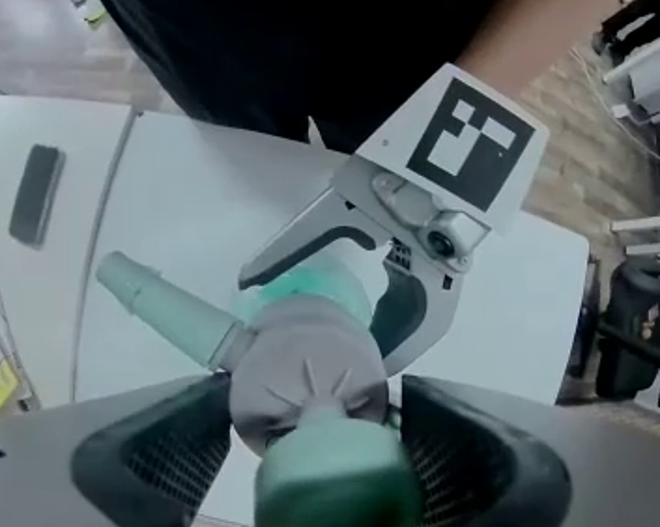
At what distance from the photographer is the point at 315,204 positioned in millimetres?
166

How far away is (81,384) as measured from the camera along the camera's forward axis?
0.324 m

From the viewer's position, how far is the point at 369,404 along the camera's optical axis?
0.329 feet

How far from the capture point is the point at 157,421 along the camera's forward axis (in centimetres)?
6.7

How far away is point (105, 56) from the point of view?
101.1 centimetres

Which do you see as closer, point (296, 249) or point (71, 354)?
point (296, 249)

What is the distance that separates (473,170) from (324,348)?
111mm

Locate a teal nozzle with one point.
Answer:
[150,299]

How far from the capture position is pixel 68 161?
310mm

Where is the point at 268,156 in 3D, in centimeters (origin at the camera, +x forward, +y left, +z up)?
(34.8, 8.1, 14.1)

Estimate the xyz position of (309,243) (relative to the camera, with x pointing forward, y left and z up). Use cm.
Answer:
(16.9, 1.2, 1.2)

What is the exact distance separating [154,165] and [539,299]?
0.627 metres

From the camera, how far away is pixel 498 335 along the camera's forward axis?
1.320 feet

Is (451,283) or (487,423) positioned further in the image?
(451,283)

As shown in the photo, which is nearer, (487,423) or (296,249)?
(487,423)

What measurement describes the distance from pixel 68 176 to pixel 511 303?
0.706 m

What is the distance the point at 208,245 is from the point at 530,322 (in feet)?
1.654

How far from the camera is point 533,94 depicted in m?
1.281
